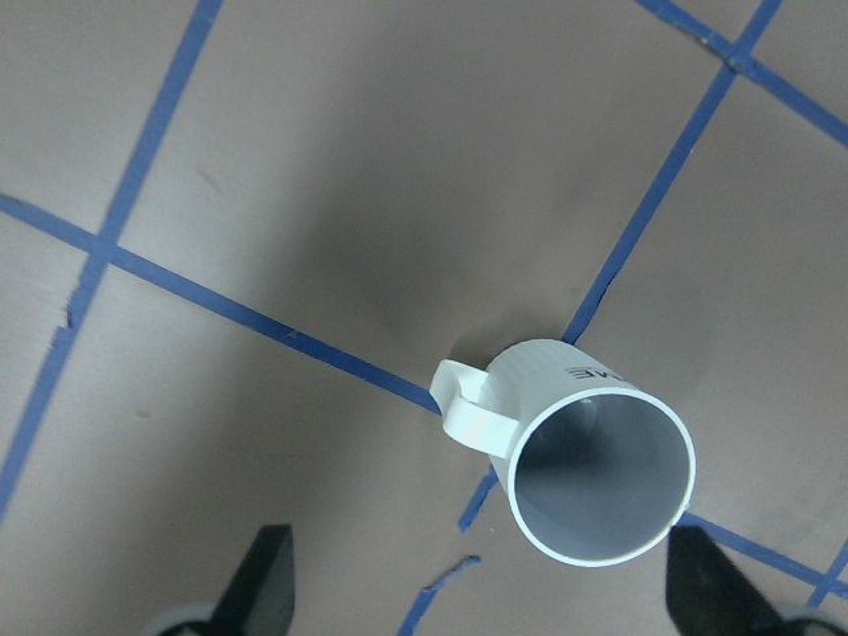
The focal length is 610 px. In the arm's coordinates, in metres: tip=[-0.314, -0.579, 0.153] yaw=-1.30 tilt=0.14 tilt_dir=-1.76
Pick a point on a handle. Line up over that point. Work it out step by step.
Handle: pixel (486, 431)
Where the gripper would land: (409, 366)
Offset right in the image: about 0.026 m
Offset up in the image: about -0.008 m
Image right, in the arm's axes = (cos(yaw), sin(yaw)) = (cos(-1.30), sin(-1.30)) = (0.267, -0.964)
Image up, in the arm's axes = (-sin(yaw), cos(yaw)) = (0.964, 0.267)
Move = offset right * image right + offset up * image up = 0.026 * (0.267, -0.964) + (-0.008) * (0.964, 0.267) = (-0.001, -0.027) m
New position = tip + move = (-0.314, -0.579) + (-0.001, -0.027) = (-0.315, -0.606) m
Length of the move = sqrt((-0.001)^2 + (-0.027)^2) = 0.027 m
Lined up already (within 0.02 m)? 0.027 >= 0.02, so no
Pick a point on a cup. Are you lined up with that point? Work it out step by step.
Cup: pixel (592, 457)
Where the gripper would land: (409, 366)
Offset right in the image: about 0.095 m
Offset up in the image: about -0.047 m
Image right, in the arm's axes = (cos(yaw), sin(yaw)) = (cos(-1.30), sin(-1.30)) = (0.267, -0.964)
Image up, in the arm's axes = (-sin(yaw), cos(yaw)) = (0.964, 0.267)
Move = offset right * image right + offset up * image up = 0.095 * (0.267, -0.964) + (-0.047) * (0.964, 0.267) = (-0.020, -0.104) m
New position = tip + move = (-0.314, -0.579) + (-0.020, -0.104) = (-0.334, -0.683) m
Length of the move = sqrt((-0.020)^2 + (-0.104)^2) = 0.106 m
Lined up (within 0.02 m)? 0.106 >= 0.02, so no
